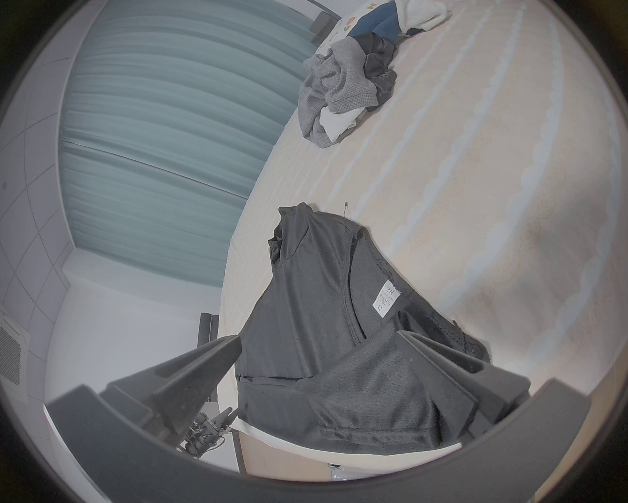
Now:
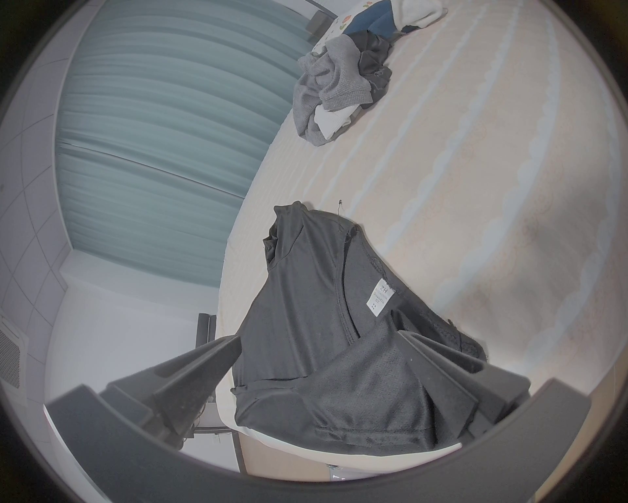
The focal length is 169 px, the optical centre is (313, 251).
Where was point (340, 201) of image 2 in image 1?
[345, 204]
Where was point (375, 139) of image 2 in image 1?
[381, 142]
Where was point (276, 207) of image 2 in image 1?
[281, 208]
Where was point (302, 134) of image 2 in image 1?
[307, 135]
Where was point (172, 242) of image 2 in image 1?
[175, 241]
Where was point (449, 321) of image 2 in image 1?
[454, 322]
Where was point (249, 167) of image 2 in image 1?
[252, 168]
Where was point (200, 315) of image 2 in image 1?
[202, 315]
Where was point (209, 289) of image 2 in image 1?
[212, 289]
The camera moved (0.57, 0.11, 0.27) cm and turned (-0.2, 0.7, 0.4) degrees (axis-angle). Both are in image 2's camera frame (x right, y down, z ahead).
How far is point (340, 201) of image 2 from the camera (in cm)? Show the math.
In image 1: (345, 204)
Lens distortion: small
With the camera's turn undone = (345, 204) rotated by (0.2, -0.7, -0.4) degrees = (343, 203)
Parallax in x = 343 − 340 = 3 px, too small to triangulate
Estimated depth ≈ 24.7 cm
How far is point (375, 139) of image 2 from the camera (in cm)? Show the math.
In image 1: (381, 142)
Lens distortion: too large to triangulate
Estimated depth ≈ 21.2 cm
